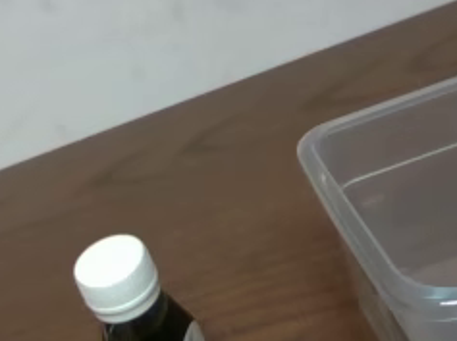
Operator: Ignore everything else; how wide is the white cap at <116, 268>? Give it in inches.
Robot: 1.1 in.
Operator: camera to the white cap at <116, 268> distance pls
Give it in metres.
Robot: 0.237 m.
